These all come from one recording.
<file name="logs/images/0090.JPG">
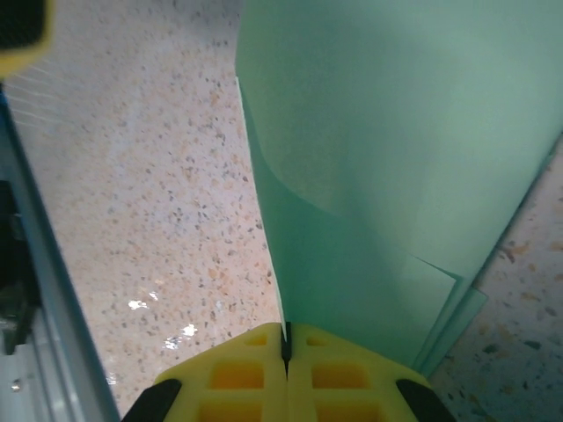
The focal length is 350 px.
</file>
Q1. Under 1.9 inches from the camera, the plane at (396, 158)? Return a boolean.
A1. false

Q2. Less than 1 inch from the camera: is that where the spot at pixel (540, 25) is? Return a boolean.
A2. false

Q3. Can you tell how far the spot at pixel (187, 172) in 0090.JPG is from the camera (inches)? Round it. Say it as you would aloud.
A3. six inches

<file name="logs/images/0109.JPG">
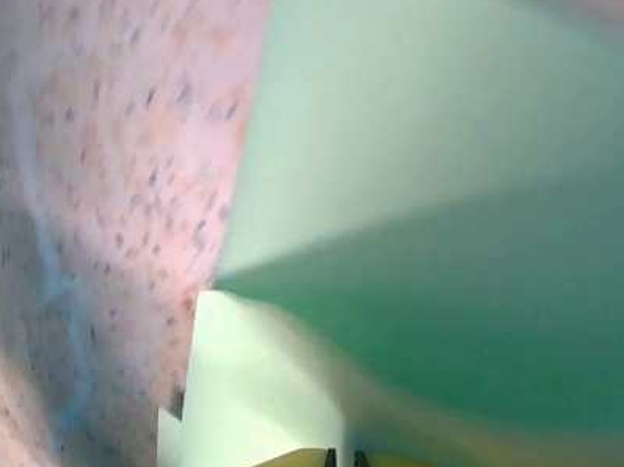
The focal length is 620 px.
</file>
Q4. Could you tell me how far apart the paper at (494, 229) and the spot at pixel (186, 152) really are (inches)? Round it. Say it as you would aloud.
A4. two inches

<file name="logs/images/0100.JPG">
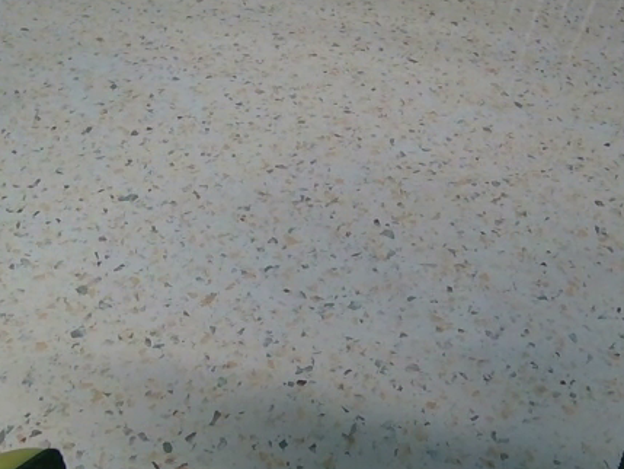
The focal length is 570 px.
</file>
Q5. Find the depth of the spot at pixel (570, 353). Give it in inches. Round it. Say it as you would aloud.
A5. seven inches

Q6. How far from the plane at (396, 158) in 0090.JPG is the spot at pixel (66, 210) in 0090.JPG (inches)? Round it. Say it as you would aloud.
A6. ten inches

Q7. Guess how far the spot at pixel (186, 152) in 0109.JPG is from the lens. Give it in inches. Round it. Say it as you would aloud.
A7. four inches

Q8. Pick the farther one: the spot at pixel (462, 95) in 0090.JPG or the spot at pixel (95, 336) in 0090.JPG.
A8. the spot at pixel (95, 336) in 0090.JPG

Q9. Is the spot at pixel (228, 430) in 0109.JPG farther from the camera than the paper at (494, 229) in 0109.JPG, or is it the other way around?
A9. the spot at pixel (228, 430) in 0109.JPG

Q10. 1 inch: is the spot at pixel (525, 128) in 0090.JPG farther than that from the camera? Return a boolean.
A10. true

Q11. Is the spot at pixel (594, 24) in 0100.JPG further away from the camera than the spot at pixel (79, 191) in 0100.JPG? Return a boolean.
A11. true

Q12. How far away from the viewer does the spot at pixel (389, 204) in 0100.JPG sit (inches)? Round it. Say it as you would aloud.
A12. nine inches

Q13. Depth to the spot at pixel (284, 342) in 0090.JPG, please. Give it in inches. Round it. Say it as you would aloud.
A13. three inches

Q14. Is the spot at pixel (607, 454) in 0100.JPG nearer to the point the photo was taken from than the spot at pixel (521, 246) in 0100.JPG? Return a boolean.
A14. true

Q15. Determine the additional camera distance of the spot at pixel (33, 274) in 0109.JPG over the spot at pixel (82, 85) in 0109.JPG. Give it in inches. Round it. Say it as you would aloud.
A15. two inches

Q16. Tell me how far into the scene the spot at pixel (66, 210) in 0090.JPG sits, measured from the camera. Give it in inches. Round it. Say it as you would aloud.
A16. ten inches

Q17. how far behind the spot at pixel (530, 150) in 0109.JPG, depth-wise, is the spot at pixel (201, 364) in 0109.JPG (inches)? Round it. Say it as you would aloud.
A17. two inches

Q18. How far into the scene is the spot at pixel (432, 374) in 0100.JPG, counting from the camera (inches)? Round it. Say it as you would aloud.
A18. seven inches

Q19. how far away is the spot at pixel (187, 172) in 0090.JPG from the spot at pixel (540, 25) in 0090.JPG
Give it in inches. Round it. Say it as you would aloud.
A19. five inches

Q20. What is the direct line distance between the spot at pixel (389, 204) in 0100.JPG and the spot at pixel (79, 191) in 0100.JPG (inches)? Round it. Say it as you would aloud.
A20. five inches

